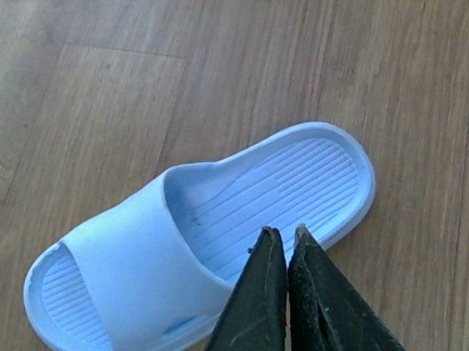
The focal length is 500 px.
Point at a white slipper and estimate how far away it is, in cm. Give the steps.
Position in the image: (135, 286)
Edge pixels: (45, 342), (359, 145)
Size in the image = sqrt((359 - 45)**2 + (342 - 145)**2) = 371 px
True size ~ 23.9 cm
Distance = focal length * true size / size in the image = 500 * 23.9 / 371 = 32.2 cm
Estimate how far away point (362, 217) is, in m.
0.336
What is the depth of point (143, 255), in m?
0.293
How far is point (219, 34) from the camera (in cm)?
40.7
